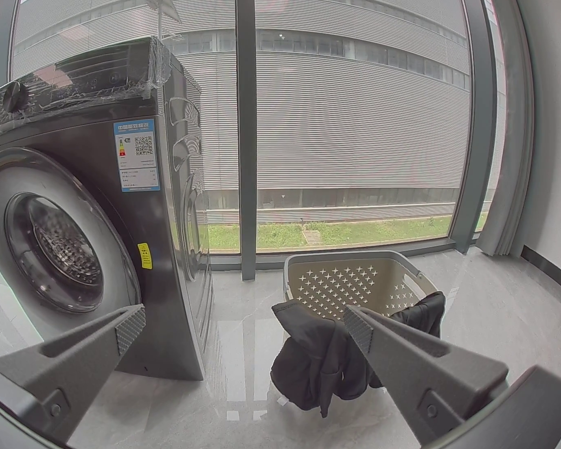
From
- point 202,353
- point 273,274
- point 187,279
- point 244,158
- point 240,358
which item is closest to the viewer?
point 187,279

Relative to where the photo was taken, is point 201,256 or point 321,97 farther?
point 321,97

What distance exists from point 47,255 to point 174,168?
48.3 centimetres

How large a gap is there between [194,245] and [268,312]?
0.499 meters

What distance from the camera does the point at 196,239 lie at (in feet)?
1.666

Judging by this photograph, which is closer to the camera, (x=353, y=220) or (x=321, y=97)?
(x=321, y=97)

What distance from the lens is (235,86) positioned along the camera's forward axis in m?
0.763

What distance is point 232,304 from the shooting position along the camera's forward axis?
0.860 meters

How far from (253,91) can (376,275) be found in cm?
75.8

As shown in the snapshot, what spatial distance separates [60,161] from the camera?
219 millimetres

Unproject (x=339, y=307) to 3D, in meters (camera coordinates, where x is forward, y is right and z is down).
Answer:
(0.708, 0.205, 0.281)

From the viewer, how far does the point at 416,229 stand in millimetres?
1313

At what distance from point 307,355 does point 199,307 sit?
0.302 metres

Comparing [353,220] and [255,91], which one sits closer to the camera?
[255,91]

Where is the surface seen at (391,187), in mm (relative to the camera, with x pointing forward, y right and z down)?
(1133, 630, -196)

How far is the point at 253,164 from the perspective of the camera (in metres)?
0.785

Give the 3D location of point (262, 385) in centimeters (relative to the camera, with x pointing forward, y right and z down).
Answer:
(56.2, -3.4, 48.8)

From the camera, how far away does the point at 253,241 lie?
3.036 feet

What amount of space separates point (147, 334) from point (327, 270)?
513 mm

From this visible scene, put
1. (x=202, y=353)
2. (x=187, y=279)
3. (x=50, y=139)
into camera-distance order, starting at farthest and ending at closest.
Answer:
1. (x=202, y=353)
2. (x=187, y=279)
3. (x=50, y=139)

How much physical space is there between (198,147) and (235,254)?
687mm

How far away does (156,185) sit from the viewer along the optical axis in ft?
0.910

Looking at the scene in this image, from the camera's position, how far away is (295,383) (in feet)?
1.406
